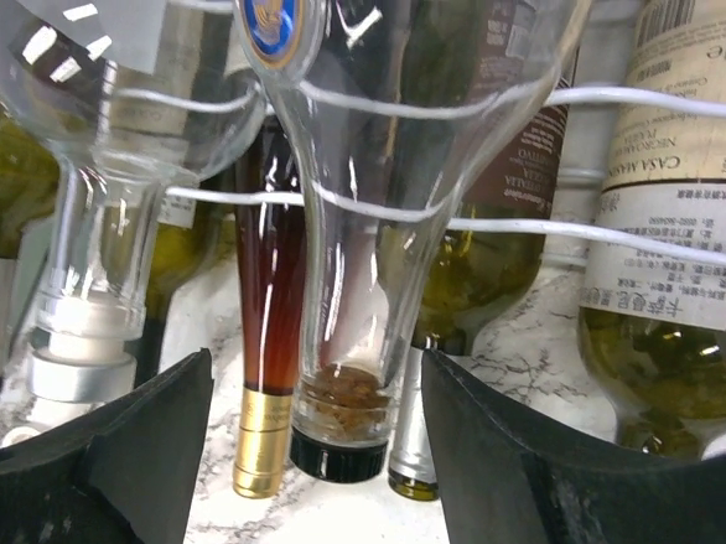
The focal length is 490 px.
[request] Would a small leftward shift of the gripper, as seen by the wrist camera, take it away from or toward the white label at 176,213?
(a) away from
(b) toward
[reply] b
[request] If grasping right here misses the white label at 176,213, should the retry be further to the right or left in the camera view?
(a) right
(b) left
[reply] b
